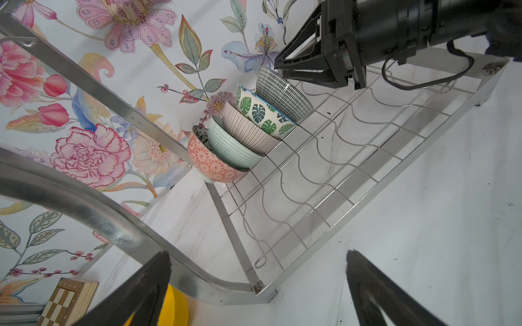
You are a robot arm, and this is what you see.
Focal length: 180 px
In the camera view, which horizontal direction from the gripper is the orange-patterned bowl @ (209, 164) in? Answer: left
Going sideways, which direction moves the gripper toward the steel dish rack @ (283, 209): right or left? Answer: right
